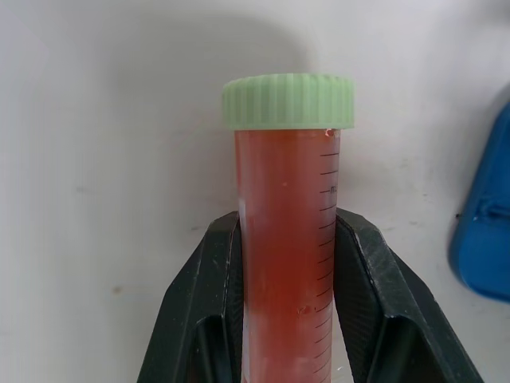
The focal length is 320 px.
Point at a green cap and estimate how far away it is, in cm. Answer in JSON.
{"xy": [292, 100], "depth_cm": 6.7}
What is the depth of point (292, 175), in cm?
7.3
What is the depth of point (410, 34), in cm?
10.1
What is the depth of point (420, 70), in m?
0.10
